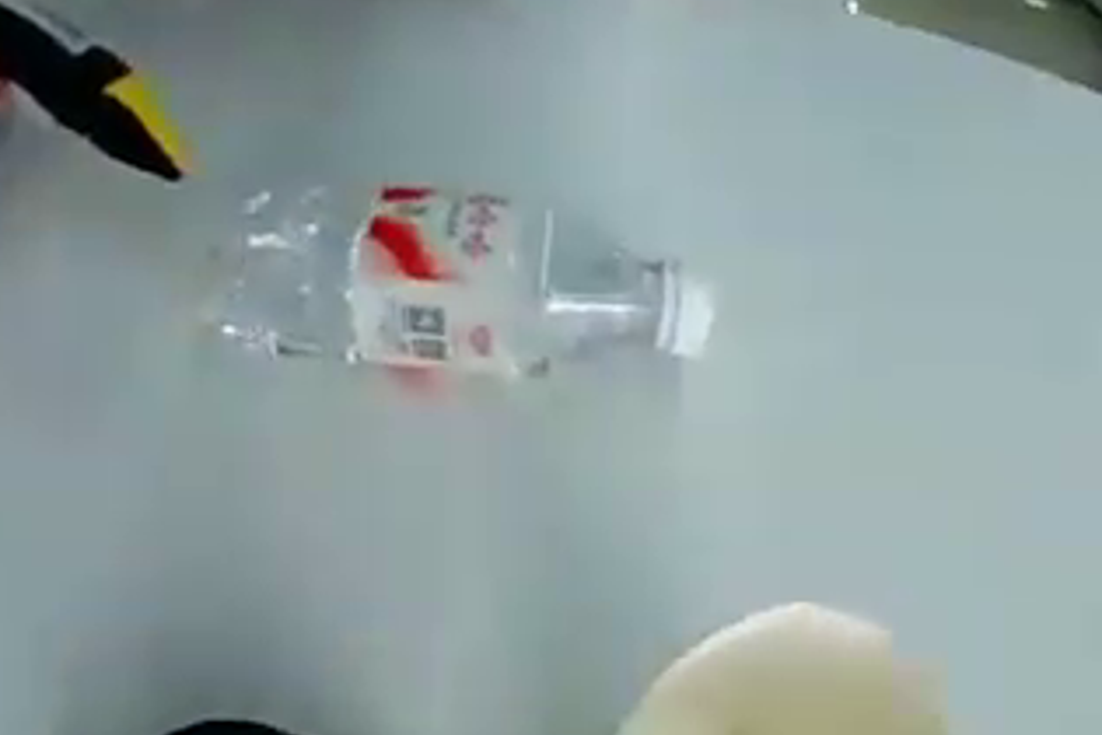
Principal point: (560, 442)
Q: Give the position of the bottle in the camera frame (x right, y down, z forward), in centimeters.
A: (-5.0, -5.0, 21.3)
